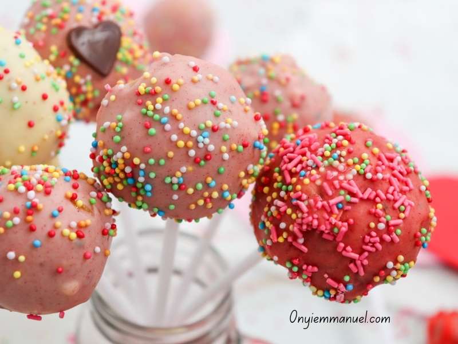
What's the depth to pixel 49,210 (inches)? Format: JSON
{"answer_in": 6.1}
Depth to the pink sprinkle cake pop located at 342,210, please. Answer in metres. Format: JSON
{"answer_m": 0.160}
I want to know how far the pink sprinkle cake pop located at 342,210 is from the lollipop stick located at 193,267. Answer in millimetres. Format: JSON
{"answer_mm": 62}
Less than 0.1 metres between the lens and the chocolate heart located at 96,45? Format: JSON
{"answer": false}
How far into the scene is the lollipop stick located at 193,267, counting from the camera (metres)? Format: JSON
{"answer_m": 0.207}
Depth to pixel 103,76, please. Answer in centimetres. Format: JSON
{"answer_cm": 19.3}
